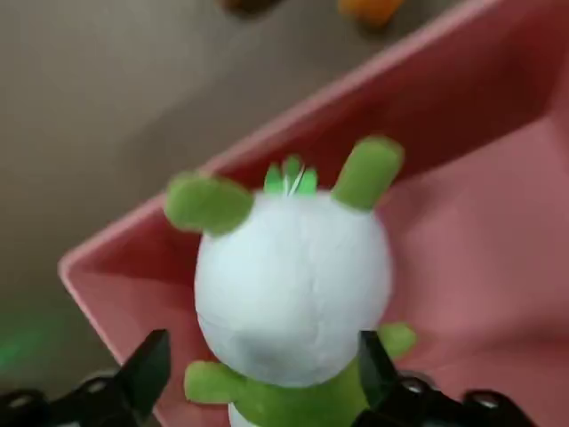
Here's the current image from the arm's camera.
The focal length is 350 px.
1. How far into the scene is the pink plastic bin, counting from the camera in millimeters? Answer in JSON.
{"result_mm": 260}
